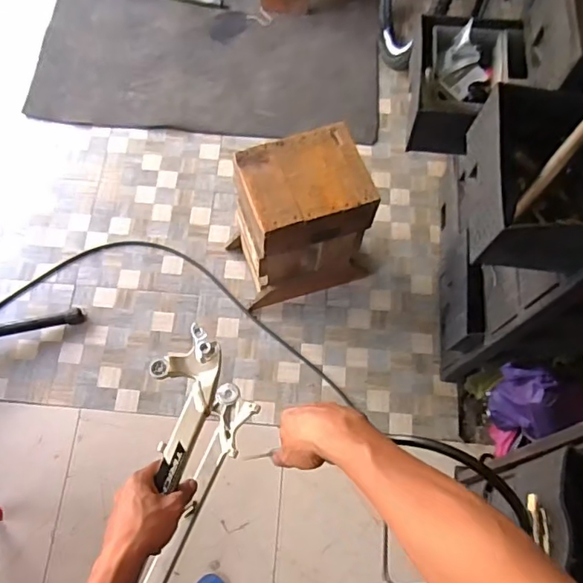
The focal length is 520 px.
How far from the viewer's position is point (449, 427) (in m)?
1.50

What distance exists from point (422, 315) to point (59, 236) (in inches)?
47.07

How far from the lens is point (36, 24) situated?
80.86 inches

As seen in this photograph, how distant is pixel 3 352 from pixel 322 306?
98.5 centimetres

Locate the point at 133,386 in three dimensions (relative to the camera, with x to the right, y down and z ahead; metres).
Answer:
(-0.467, 0.284, 1.465)

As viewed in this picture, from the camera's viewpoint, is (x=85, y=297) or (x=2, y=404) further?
(x=85, y=297)

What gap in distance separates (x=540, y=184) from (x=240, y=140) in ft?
3.90

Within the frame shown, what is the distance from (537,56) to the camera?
1.28m

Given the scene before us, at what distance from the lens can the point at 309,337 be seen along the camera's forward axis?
1.59 m

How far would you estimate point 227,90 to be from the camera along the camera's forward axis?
1.95 metres

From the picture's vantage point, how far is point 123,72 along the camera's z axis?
201.2 cm

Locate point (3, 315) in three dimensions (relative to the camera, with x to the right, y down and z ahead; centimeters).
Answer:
(-88.5, 8.0, 153.4)

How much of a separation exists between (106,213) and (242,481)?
99.0 cm

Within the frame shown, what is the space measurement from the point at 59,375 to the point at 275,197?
0.81 metres

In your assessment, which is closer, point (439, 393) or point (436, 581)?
point (436, 581)

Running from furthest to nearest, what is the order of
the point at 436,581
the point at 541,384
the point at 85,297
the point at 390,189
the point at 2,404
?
the point at 390,189, the point at 85,297, the point at 2,404, the point at 541,384, the point at 436,581

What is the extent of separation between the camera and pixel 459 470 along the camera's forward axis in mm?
1415

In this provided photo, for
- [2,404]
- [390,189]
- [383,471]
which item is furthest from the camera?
[390,189]

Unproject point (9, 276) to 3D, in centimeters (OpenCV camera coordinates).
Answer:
(-89.0, -4.0, 159.6)

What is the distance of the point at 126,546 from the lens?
46.4 centimetres

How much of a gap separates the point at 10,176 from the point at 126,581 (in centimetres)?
165.2

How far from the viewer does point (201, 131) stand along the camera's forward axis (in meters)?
1.96

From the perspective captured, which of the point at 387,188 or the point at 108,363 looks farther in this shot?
the point at 387,188
